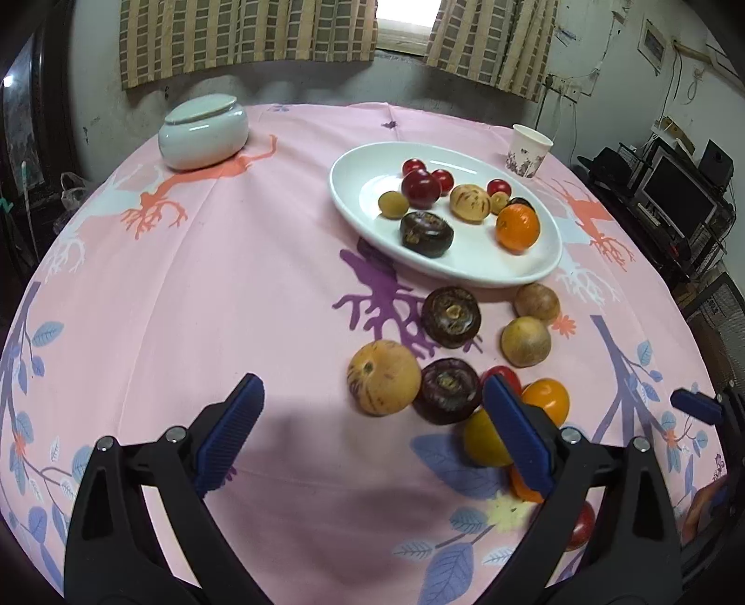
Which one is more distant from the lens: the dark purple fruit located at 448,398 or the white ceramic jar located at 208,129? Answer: white ceramic jar
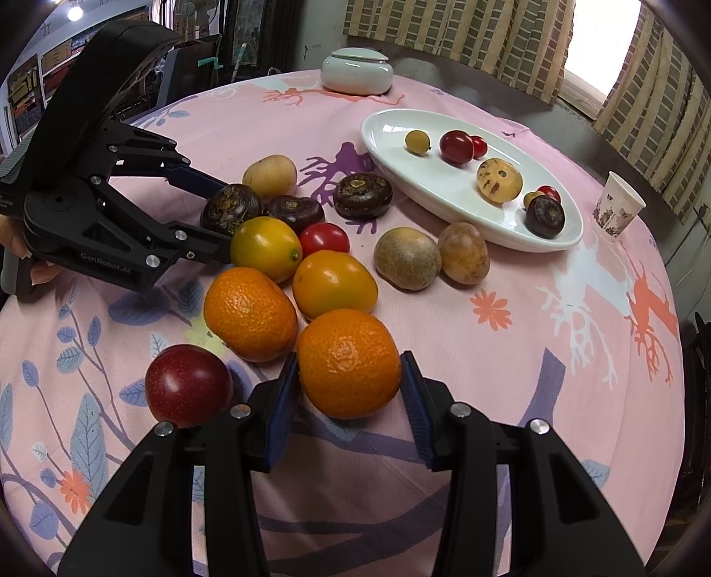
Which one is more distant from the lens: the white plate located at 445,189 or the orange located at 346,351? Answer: white plate
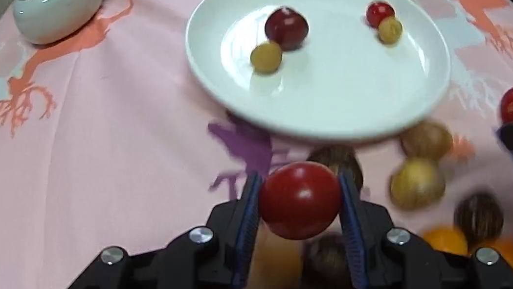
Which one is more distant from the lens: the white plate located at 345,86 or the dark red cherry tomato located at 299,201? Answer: white plate
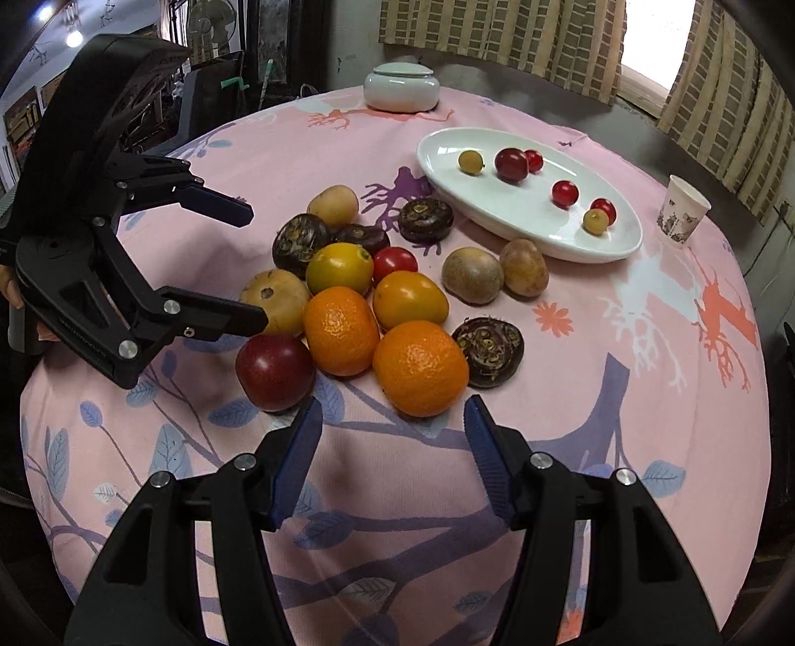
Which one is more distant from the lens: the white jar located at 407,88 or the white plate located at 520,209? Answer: white jar
